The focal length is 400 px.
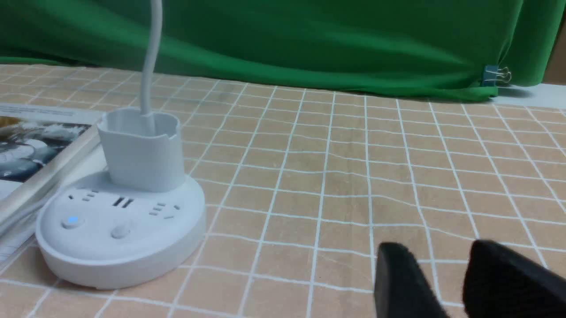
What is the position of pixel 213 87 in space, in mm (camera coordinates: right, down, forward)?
(-124, -126, 644)

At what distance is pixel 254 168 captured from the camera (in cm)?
45.0

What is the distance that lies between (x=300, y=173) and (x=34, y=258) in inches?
10.09

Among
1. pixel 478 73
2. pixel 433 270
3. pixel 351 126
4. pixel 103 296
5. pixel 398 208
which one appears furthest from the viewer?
pixel 478 73

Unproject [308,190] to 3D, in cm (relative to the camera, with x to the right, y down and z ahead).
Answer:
(1.8, 2.5, 41.8)

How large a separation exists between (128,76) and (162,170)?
39.6 cm

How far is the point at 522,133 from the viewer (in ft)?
1.79

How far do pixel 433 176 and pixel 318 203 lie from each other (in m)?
0.14

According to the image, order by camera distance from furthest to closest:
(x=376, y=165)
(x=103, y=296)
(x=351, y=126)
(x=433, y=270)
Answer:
1. (x=351, y=126)
2. (x=376, y=165)
3. (x=433, y=270)
4. (x=103, y=296)

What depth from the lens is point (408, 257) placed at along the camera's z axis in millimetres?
99

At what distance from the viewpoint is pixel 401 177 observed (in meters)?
0.45

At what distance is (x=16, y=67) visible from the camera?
685 mm

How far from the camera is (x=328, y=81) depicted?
65.0 cm

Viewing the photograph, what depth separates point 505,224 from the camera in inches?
15.16

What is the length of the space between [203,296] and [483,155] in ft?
1.23

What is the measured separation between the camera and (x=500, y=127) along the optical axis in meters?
0.56

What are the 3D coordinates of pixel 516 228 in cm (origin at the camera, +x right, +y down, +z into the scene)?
(21.2, 5.9, 38.1)

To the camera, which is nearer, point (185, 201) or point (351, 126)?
point (185, 201)

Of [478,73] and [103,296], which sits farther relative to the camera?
[478,73]

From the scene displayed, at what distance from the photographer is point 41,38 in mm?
690

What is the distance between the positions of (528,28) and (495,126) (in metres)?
0.16

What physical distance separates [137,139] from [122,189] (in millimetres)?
55

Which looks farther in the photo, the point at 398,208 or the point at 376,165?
the point at 376,165
